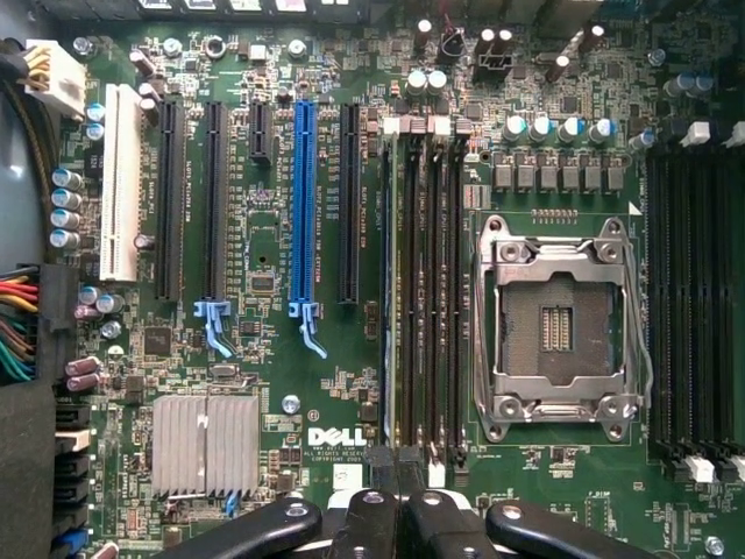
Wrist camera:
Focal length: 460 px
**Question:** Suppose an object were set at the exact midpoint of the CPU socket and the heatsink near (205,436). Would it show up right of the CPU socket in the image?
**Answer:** no

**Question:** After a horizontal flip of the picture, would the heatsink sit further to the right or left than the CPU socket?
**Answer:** right

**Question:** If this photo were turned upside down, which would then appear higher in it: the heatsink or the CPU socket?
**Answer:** the heatsink

